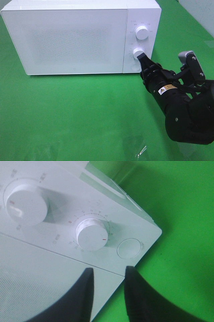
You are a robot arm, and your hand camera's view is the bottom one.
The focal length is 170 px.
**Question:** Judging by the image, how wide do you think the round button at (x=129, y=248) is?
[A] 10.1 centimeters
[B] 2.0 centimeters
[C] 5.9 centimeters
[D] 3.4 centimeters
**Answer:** D

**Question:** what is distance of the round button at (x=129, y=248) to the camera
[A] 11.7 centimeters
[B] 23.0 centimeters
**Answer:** B

